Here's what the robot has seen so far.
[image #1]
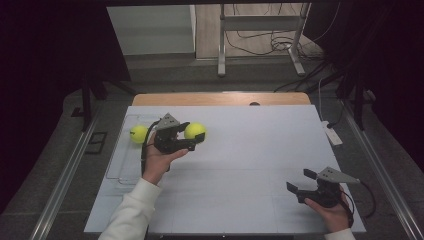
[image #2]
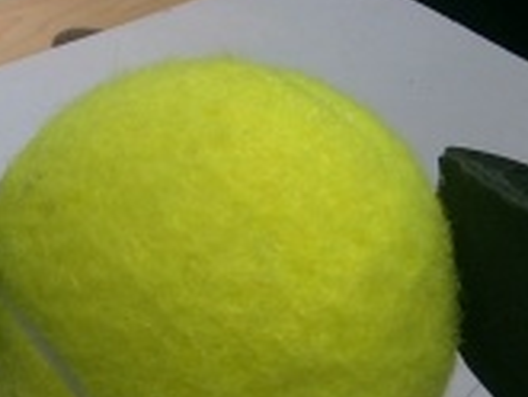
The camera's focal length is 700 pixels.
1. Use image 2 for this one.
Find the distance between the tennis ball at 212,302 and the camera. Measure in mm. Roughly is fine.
About 81 millimetres
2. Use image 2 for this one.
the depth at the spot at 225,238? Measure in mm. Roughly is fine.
About 83 millimetres
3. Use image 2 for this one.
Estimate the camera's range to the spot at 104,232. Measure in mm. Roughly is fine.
About 84 millimetres
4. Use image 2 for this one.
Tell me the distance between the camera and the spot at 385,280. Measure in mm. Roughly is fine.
About 89 millimetres
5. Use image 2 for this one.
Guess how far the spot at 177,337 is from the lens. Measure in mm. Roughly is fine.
About 80 millimetres
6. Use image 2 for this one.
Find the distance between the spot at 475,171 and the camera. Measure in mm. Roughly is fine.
About 106 millimetres
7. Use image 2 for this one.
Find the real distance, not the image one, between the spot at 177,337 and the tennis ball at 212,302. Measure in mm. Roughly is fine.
About 6 millimetres
